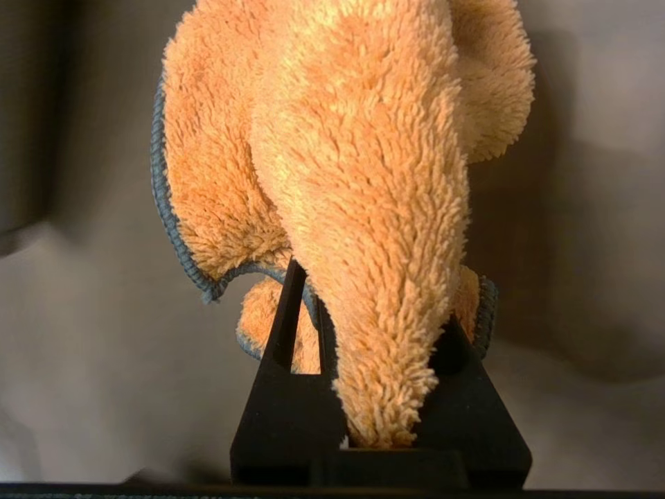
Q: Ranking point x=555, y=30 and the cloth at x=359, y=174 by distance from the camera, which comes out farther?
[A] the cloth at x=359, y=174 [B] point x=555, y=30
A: [B]
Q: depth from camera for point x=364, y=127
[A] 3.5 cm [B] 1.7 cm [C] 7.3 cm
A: [C]
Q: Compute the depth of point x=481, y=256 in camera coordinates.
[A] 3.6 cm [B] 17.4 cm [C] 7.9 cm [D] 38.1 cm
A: [B]
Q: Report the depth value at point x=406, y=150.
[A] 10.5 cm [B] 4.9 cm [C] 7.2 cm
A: [C]
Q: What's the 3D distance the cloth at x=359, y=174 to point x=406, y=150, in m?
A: 0.009 m.
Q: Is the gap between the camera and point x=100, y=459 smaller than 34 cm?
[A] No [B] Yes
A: [A]
